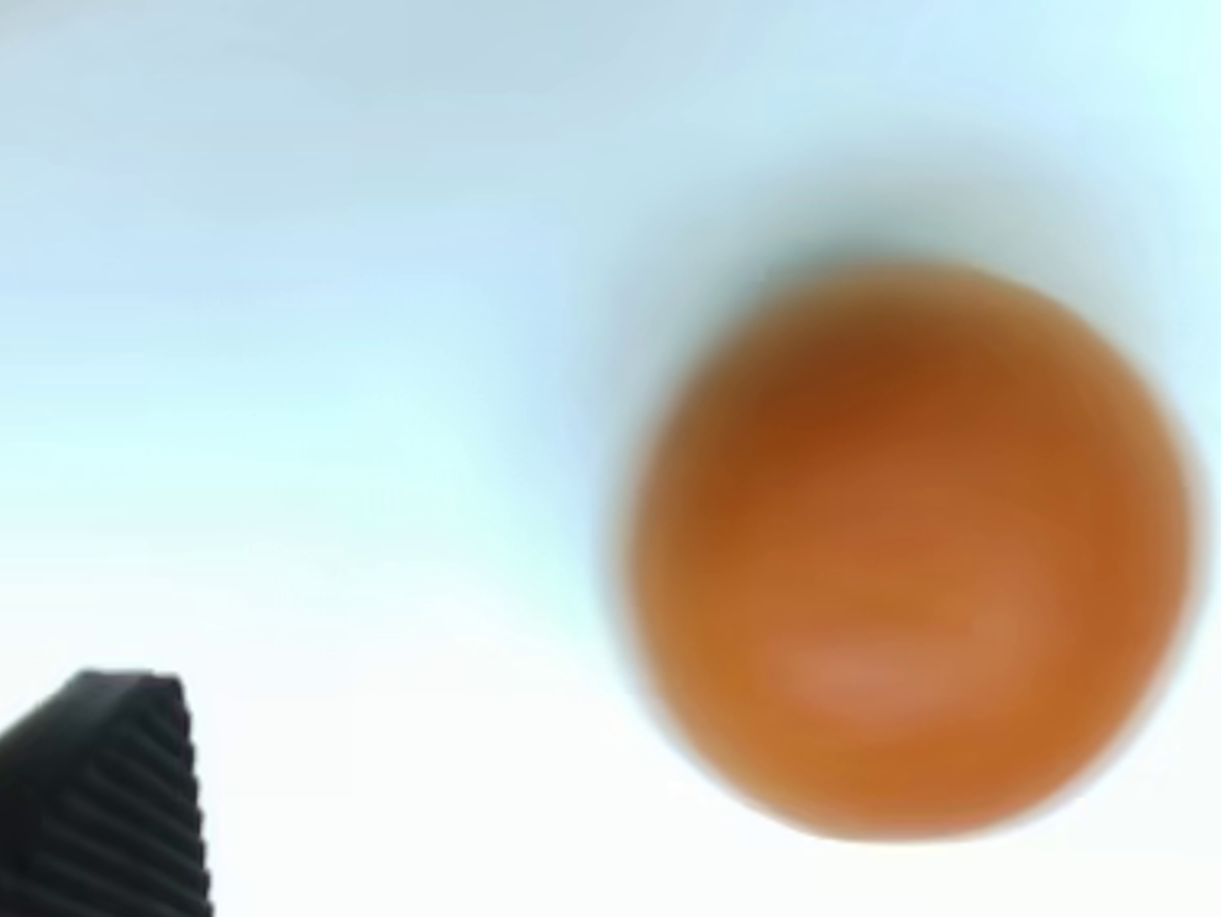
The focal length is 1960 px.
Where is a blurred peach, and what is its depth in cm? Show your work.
Position in the image: (909, 547)
Opposite edges: (756, 798), (1062, 308)
Apparent size = √((1062 − 756)² + (798 − 308)²) = 578 px
Real size ≈ 6.8 cm
Depth = focal length × real size / apparent size = 1960 × 6.8 / 578 = 23.1 cm
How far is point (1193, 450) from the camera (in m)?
0.239
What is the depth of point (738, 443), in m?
0.231
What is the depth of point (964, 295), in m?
0.237
